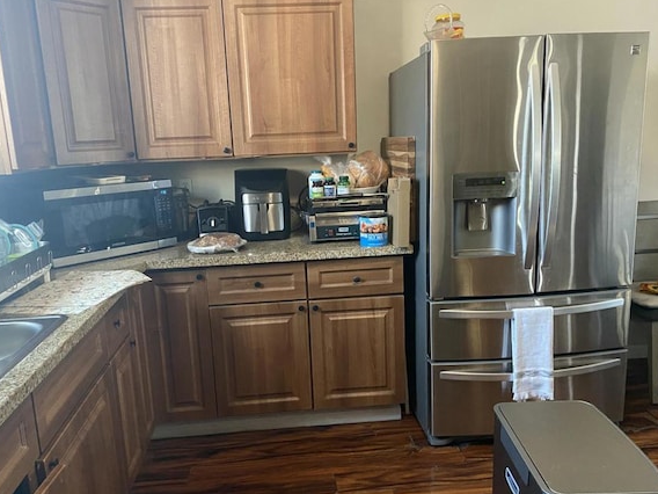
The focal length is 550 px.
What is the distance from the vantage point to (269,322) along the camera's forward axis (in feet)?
8.25

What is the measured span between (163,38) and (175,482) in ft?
6.38

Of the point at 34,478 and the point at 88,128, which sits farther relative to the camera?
the point at 88,128

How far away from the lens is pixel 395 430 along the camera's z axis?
104 inches

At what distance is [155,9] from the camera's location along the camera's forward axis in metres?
2.46

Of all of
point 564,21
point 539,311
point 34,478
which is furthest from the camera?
point 564,21

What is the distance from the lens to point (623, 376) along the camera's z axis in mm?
2530

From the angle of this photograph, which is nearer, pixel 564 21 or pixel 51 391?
pixel 51 391

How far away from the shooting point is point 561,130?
224 cm

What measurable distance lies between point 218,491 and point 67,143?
1.57 m

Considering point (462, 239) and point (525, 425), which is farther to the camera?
point (462, 239)

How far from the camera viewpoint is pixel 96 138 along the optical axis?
240cm

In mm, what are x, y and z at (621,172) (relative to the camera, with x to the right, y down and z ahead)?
(1227, -313, 2334)

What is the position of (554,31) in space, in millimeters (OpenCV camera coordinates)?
(1205, -1149, 2977)

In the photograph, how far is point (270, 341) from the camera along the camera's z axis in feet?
8.31

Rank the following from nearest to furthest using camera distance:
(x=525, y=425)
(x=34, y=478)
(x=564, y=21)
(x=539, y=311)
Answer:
(x=34, y=478)
(x=525, y=425)
(x=539, y=311)
(x=564, y=21)

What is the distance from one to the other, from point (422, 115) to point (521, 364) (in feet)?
3.77

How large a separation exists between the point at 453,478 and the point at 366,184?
4.48ft

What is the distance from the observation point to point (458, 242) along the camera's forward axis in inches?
94.7

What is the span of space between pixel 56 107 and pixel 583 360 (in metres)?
2.51

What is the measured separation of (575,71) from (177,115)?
5.63 ft

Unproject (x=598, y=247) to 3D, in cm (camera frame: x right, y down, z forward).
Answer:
(116, 0, 239)

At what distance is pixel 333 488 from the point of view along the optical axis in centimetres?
223
